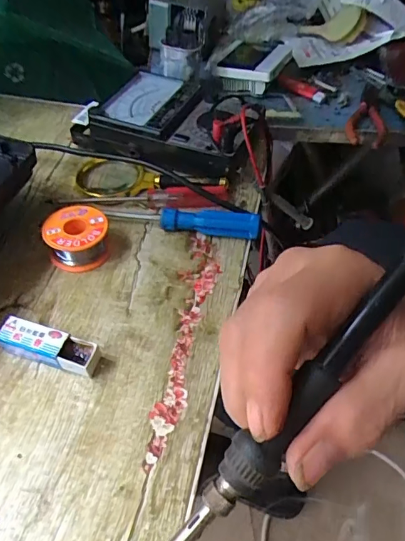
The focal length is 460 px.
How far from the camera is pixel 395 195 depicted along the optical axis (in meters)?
0.87

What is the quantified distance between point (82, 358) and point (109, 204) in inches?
6.82

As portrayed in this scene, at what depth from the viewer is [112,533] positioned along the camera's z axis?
26.1 cm

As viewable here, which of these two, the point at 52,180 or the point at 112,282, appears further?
the point at 52,180

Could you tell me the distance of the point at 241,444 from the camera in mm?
180

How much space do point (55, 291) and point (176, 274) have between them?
3.96 inches

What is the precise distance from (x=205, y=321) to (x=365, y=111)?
395 millimetres

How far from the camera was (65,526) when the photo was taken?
26.3cm

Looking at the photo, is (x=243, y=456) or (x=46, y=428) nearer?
(x=243, y=456)

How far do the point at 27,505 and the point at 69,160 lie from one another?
0.34 meters

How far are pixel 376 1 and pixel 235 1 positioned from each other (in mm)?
208

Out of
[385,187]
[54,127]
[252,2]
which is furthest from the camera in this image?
[385,187]

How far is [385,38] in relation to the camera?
0.67m

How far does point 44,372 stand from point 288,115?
0.42 meters

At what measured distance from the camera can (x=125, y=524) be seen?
26.4cm

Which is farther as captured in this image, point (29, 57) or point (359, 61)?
point (359, 61)

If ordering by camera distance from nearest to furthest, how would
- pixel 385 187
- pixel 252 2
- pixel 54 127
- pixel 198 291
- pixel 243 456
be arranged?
1. pixel 243 456
2. pixel 198 291
3. pixel 54 127
4. pixel 252 2
5. pixel 385 187

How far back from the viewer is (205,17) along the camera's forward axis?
2.031 feet

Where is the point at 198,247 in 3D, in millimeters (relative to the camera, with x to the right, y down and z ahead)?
(-4, -21, 413)

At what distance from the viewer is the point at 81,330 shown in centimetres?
35.1

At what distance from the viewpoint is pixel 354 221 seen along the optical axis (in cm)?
91.7

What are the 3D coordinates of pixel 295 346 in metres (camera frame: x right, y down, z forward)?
(0.035, 0.029, 0.170)

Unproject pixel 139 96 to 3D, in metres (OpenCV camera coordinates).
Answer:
(-0.070, -0.194, 0.510)
